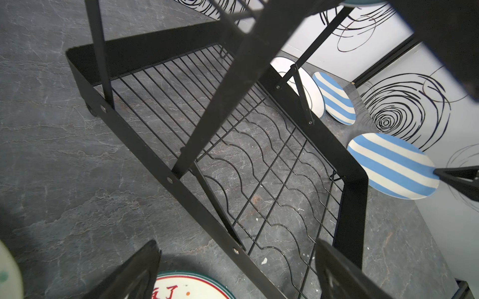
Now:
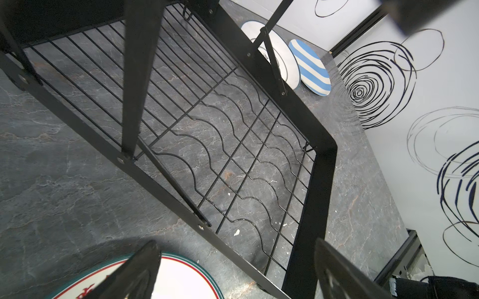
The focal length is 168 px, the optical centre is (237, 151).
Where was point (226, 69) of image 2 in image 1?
[256, 99]
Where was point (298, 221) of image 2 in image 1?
hidden
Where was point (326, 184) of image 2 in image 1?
[358, 217]
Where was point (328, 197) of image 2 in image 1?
[361, 231]
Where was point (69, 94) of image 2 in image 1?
[128, 120]
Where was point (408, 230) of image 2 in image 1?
[457, 280]
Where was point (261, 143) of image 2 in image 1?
[288, 170]
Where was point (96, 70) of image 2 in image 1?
[149, 100]
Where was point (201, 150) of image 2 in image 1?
[232, 174]
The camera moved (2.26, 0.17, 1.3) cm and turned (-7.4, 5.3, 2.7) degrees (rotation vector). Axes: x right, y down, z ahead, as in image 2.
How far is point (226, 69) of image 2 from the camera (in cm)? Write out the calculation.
Same point in image 1: (256, 99)
Lens distortion: small, but non-square pixels can throw off triangulation
Depth ≈ 33.7 cm
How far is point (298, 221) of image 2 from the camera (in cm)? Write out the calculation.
Same point in image 1: hidden, so can't triangulate
Depth ≈ 30.6 cm
